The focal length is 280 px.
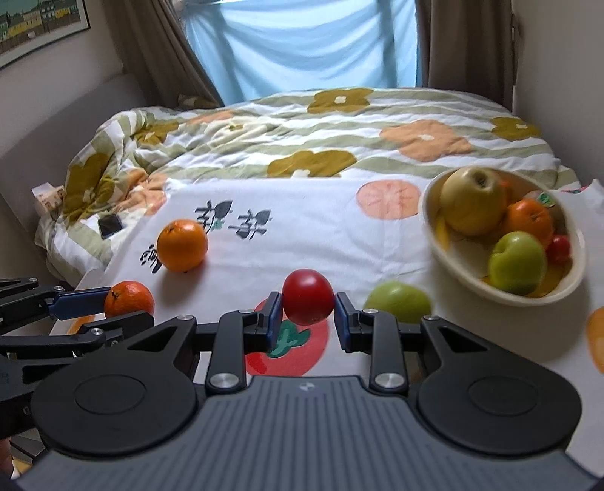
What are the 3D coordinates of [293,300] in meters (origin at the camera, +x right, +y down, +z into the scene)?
(-0.006, 0.033, 0.136)

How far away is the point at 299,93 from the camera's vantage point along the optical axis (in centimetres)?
122.1

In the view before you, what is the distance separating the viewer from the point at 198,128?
1098 mm

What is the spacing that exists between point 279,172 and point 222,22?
4.029 feet

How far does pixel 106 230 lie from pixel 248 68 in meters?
1.246

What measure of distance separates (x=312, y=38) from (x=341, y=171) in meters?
1.079

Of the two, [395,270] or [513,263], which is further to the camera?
[395,270]

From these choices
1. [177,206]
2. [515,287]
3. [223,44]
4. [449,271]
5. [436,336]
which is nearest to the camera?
[436,336]

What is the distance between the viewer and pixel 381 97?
1057 mm

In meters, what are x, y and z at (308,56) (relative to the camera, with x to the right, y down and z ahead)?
(0.015, -0.997, 1.366)

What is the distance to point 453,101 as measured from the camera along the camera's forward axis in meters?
0.967

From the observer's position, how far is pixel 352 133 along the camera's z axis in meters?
0.872

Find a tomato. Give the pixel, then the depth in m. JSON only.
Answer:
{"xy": [308, 297], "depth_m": 0.135}

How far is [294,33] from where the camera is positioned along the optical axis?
1.282 m

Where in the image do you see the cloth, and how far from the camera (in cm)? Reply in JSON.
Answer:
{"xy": [302, 242], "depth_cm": 30.9}

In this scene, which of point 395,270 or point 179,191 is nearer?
point 395,270

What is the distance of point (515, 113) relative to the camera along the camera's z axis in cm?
106.3

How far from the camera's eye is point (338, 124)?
0.952 metres

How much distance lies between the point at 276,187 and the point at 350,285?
19.7cm
